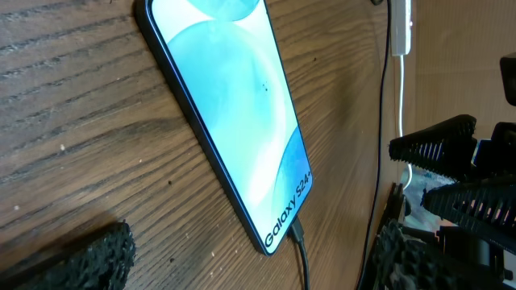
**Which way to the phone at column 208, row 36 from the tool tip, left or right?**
Left

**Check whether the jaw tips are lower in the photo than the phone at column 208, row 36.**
Yes

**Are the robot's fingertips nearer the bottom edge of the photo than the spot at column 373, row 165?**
Yes

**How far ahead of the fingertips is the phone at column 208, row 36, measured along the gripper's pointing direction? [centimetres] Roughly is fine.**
5 cm

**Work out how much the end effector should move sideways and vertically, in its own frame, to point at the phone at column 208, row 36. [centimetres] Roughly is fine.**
Left by 2 cm and up by 6 cm

